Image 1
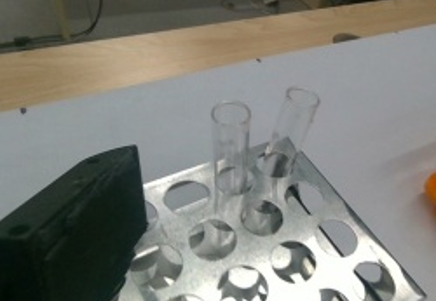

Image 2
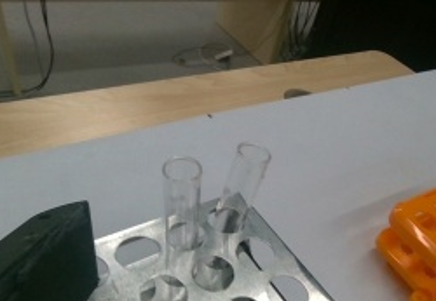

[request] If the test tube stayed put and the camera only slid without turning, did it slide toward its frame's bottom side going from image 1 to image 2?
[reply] no
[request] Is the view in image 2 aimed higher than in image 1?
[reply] yes
